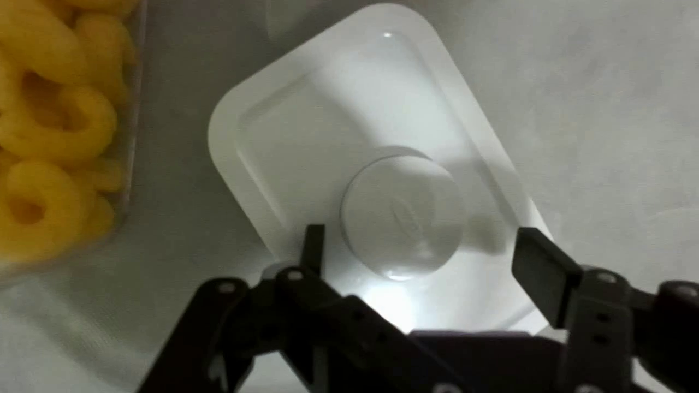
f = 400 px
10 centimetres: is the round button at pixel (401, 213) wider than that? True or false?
False.

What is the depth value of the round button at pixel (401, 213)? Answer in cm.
Roughly 15.7 centimetres from the viewpoint.

